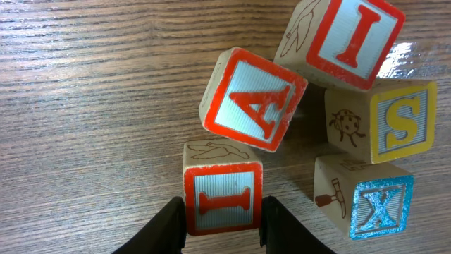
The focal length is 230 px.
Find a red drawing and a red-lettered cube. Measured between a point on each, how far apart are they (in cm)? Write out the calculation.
Red drawing: pixel (213, 203), depth ≈ 8.8 cm
Red-lettered cube: pixel (342, 32), depth ≈ 7.8 cm
Gap across the image ≈ 7.6 cm
Depth gap = 8.8 − 7.8 = 1.0 cm
Total distance = √(gap across the image² + depth gap²) = √(7.6² + 1.0²) = 7.7 cm
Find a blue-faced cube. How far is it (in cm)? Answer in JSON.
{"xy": [362, 192], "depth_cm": 9.6}
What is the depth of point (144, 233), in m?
0.063
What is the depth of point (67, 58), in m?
0.093
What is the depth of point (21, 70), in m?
0.092
